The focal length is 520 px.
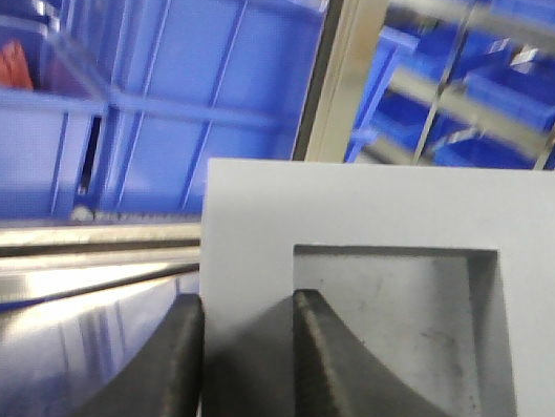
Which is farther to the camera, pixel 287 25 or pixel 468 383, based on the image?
pixel 287 25

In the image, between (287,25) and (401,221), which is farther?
(287,25)

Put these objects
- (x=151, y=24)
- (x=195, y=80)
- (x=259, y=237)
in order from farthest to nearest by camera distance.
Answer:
(x=195, y=80) → (x=151, y=24) → (x=259, y=237)

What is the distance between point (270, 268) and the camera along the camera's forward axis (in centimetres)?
11.9

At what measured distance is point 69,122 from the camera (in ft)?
1.952

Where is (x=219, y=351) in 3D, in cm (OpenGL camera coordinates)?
(-1.3, -3.2, -11.5)

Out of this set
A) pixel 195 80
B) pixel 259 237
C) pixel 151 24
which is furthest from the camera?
pixel 195 80

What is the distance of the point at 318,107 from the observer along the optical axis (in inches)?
26.51

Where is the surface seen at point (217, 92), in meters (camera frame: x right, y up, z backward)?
(-0.080, 0.154, -0.686)

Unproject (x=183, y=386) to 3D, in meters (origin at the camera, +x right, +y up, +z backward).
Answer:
(-0.016, -0.029, -0.085)

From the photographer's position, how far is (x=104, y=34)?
65.8cm

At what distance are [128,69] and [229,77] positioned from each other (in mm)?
137

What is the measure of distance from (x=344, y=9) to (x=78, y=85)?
1.152 feet

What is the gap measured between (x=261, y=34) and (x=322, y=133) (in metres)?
0.153

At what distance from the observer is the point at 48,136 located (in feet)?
1.941

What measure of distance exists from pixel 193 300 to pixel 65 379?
45.4cm

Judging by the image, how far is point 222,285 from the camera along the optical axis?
0.385ft

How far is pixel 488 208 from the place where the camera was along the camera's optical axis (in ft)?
0.423

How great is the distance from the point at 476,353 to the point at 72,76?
676mm

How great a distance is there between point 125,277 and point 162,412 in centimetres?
60.8

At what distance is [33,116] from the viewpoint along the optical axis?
0.568 meters

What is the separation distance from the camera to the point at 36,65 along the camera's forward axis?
2.691 ft

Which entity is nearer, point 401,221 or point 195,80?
point 401,221
